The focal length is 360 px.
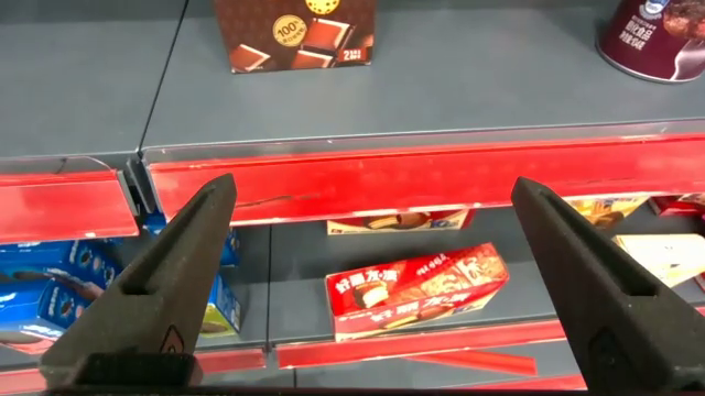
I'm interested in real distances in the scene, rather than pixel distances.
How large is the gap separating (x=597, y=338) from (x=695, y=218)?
78.4 cm

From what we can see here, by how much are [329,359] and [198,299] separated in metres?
0.526

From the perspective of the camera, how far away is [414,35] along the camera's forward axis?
0.860ft

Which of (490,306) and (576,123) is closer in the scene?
(576,123)

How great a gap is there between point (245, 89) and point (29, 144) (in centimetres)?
12.2

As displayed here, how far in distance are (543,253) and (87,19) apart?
0.335 m

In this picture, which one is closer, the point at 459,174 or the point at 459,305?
the point at 459,174

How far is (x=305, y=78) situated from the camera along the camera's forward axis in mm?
233

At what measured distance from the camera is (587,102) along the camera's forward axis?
22.6cm

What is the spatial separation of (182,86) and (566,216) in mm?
222

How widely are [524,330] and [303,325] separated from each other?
35.3 cm

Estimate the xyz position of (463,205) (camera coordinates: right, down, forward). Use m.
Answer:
(0.070, 0.005, 0.225)

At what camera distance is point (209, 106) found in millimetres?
216

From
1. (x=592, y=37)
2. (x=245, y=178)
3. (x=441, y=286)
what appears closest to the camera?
(x=245, y=178)

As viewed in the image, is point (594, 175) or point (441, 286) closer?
point (594, 175)

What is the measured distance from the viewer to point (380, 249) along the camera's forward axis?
626mm

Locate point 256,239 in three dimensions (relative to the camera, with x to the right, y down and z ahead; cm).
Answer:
(-16.8, 7.3, 63.4)

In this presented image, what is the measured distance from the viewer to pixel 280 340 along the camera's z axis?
54.7 centimetres

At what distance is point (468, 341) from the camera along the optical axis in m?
0.573

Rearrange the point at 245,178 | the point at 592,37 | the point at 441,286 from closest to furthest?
the point at 245,178 → the point at 592,37 → the point at 441,286

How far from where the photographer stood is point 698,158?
0.227 meters

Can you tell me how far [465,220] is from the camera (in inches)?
25.61

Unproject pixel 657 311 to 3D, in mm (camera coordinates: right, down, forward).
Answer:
(62, 23, 73)
